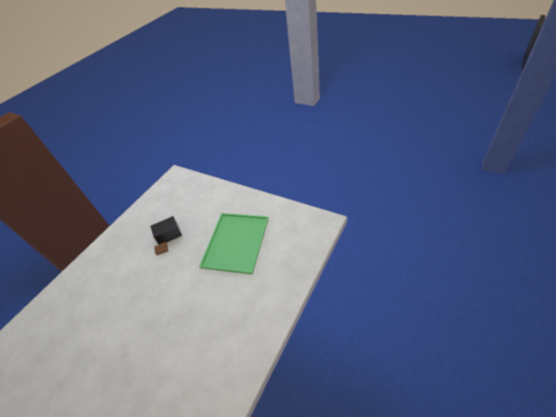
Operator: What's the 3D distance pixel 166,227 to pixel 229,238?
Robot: 19.4 cm
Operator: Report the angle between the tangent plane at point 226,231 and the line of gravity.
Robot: 90 deg
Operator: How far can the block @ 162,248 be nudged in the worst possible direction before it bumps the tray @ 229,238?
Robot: 11.9 cm
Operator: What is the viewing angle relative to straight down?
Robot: 43 deg
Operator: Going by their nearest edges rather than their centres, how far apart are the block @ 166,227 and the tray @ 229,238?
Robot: 10.0 cm
